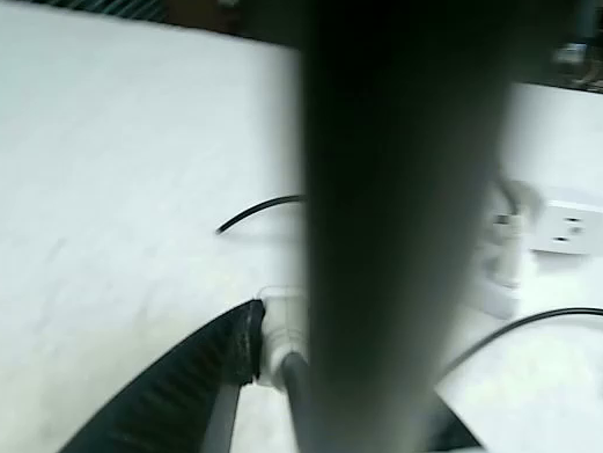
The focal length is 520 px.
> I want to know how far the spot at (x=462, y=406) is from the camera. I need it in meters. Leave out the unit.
0.234
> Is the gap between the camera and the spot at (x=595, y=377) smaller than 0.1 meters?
no
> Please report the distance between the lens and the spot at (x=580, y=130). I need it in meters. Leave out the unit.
0.363
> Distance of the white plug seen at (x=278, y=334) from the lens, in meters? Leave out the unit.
0.119
